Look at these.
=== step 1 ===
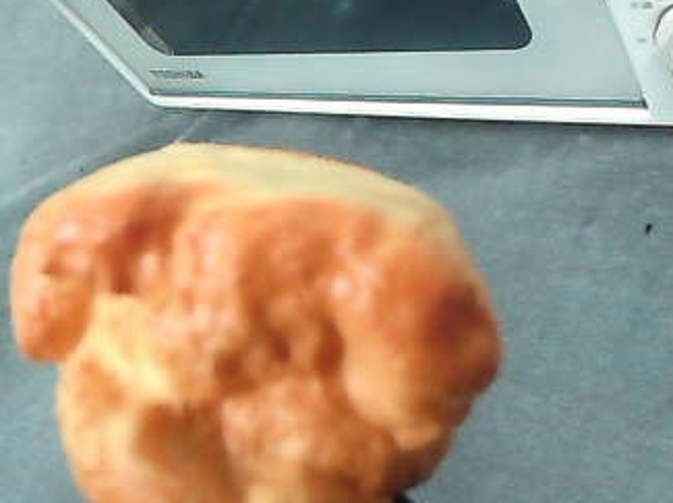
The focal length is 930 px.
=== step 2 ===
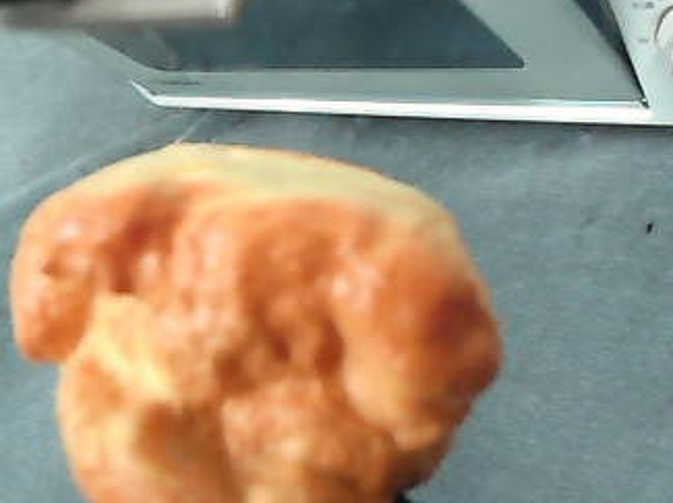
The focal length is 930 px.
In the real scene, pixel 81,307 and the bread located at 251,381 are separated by 0.7 inches, point to point.
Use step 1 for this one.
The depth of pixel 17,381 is 20.7 inches.
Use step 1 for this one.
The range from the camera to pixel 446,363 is 3.2 inches.
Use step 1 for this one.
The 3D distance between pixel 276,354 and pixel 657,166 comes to 13.9 inches.
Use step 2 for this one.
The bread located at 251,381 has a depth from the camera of 3.2 inches.
